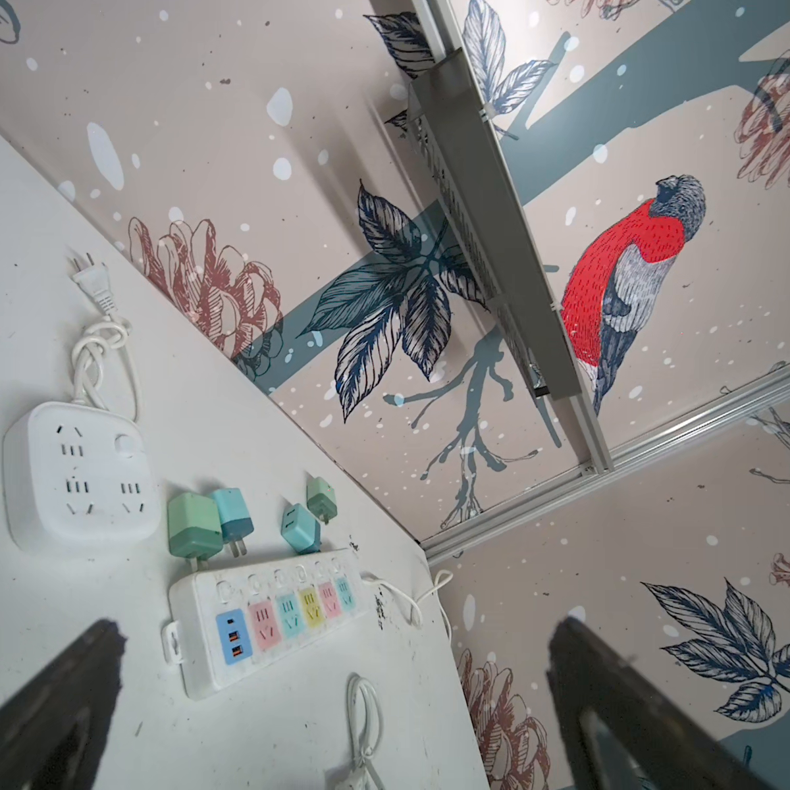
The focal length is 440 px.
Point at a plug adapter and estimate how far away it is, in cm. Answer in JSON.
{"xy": [79, 484], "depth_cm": 29.5}
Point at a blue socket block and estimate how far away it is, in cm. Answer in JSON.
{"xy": [232, 627], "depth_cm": 35.0}
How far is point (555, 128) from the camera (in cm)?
55.3
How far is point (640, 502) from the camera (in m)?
0.847
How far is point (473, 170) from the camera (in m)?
0.401
